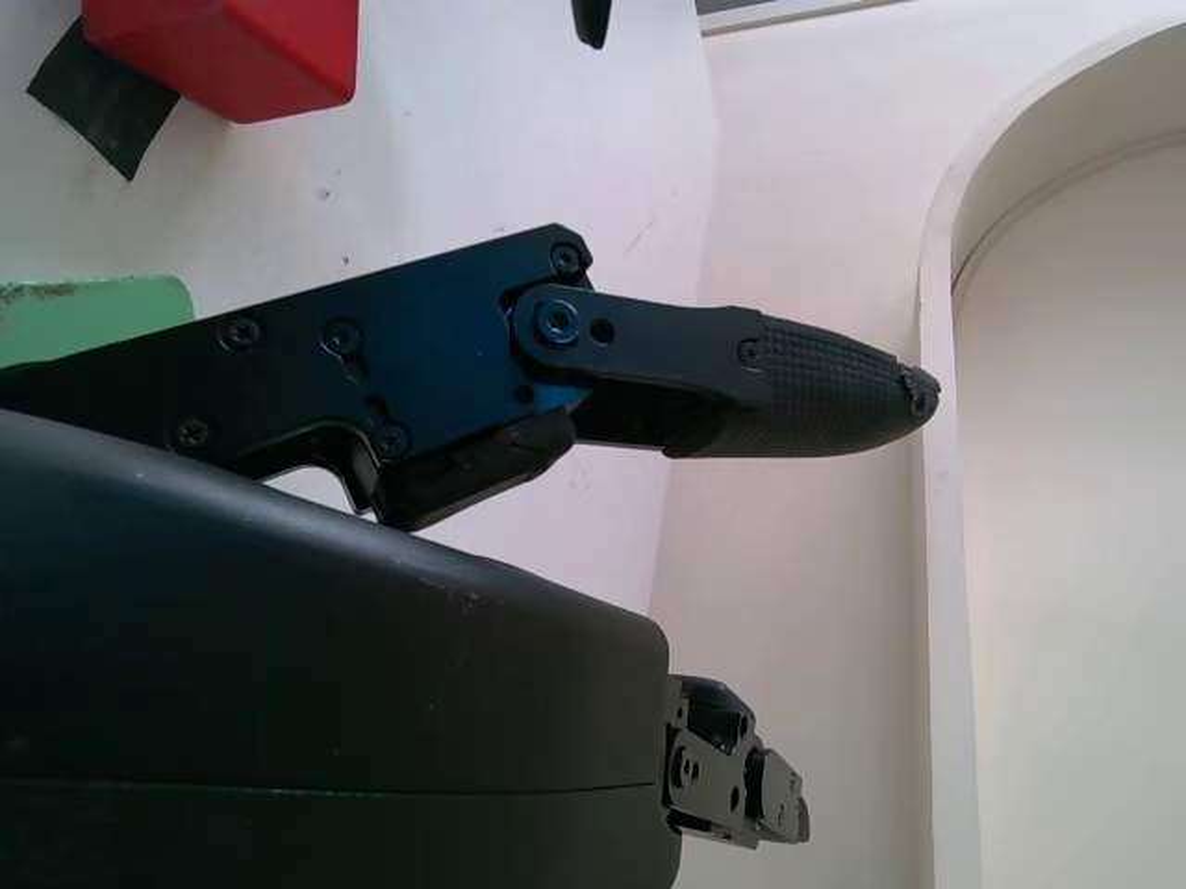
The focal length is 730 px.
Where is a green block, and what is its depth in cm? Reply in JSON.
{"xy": [50, 319], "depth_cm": 12.9}
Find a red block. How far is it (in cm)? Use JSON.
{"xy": [256, 60], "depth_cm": 18.6}
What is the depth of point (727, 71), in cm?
101.9
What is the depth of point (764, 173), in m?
0.920
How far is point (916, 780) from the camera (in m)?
0.601
